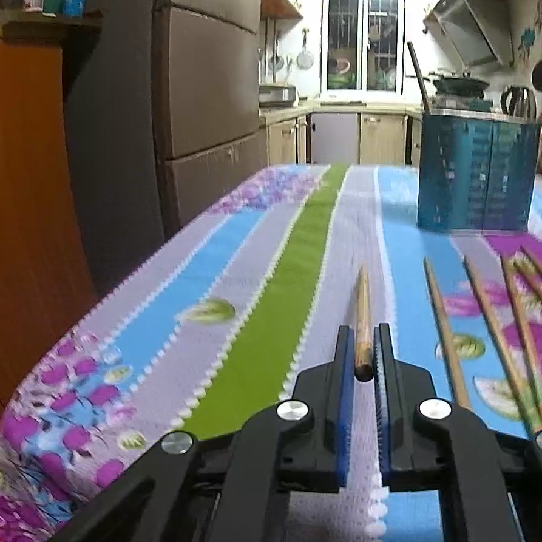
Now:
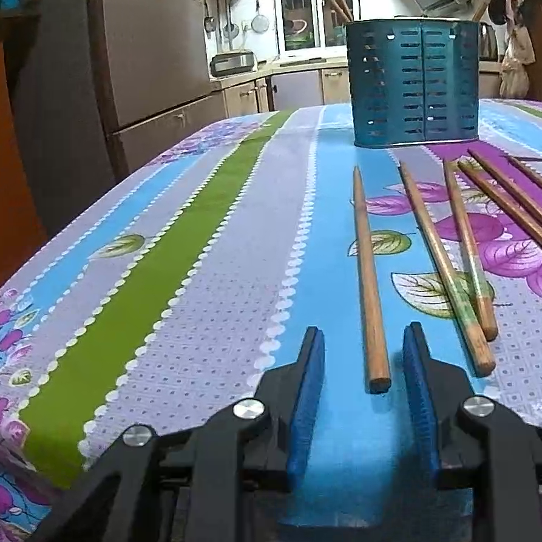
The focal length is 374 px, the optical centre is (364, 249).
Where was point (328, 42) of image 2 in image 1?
[369, 86]
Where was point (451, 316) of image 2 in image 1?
[520, 419]
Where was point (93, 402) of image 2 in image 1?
hidden
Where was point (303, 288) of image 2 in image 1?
hidden
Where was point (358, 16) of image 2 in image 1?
[401, 64]
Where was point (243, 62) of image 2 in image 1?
[284, 96]
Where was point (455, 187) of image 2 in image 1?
[515, 292]
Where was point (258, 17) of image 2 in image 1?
[304, 53]
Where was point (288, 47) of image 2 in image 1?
[330, 86]
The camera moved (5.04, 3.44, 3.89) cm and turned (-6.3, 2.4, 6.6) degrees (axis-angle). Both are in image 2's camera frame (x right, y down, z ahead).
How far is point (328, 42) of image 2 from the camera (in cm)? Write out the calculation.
In image 1: (369, 86)
Lens distortion: too large to triangulate
Depth by eye ≈ 318.7 cm
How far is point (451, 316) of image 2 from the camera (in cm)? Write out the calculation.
In image 1: (520, 419)
Lens distortion: too large to triangulate
Depth by eye ≈ 14.8 cm
